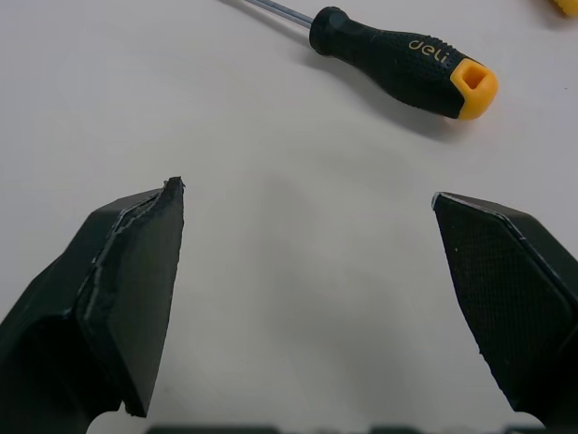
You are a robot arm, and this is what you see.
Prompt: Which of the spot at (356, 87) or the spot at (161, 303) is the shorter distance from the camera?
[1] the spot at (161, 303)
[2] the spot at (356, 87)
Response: [1]

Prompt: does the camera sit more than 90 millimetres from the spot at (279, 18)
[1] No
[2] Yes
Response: [2]

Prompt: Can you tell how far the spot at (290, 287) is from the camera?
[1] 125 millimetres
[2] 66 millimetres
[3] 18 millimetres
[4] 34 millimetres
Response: [1]

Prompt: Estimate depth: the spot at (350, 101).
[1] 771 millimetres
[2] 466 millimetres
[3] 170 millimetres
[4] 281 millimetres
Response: [3]

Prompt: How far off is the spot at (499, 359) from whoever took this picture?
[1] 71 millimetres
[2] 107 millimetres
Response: [1]

